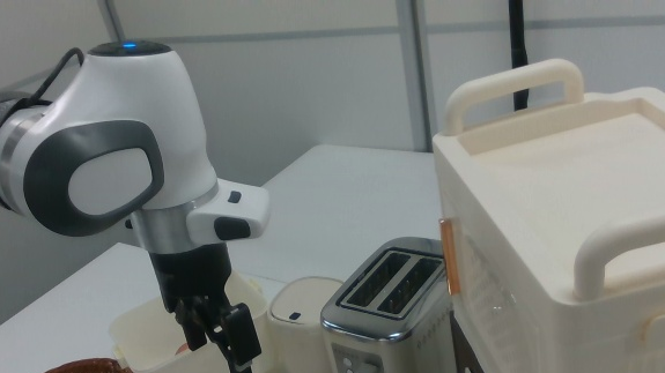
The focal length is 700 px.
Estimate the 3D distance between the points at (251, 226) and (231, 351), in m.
0.134
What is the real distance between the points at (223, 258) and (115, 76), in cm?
20.2
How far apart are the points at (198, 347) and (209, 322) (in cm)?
10.4
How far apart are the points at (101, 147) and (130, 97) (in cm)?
5.1
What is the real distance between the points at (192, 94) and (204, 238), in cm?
12.7
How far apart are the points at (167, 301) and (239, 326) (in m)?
0.139
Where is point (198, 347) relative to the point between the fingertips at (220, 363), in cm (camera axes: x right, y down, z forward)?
-2.8, -1.5, 2.9
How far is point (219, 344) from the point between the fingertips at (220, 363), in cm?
7.0
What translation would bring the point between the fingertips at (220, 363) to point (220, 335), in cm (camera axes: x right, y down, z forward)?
0.7, -3.6, -6.8
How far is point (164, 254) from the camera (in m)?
0.666
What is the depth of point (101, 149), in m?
0.533
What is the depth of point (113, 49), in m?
0.568
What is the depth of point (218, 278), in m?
0.677
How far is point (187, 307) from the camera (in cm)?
73.0
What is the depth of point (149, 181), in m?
0.570
